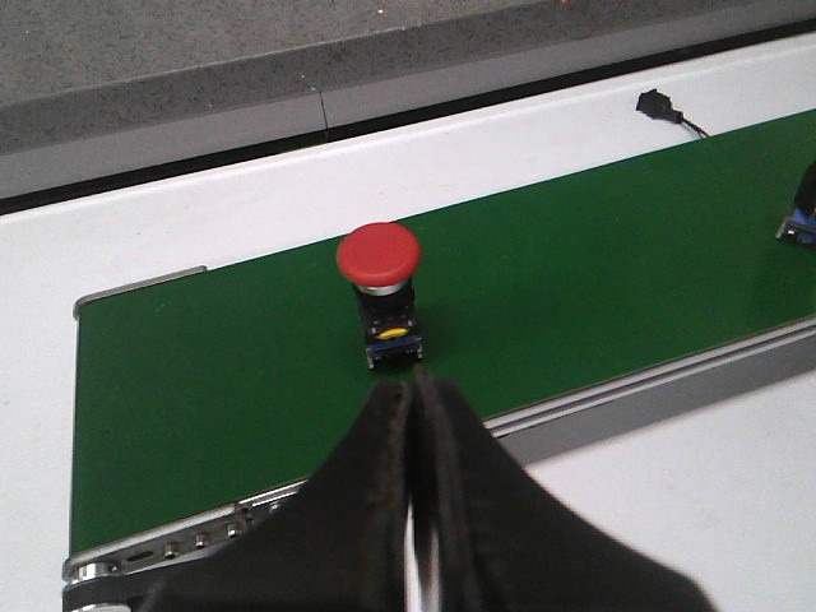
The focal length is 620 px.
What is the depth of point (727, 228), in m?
0.38
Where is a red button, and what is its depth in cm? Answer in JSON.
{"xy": [378, 255], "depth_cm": 27.8}
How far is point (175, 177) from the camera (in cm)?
54.1
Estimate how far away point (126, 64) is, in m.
0.48
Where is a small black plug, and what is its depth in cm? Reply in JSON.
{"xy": [655, 105], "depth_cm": 54.8}
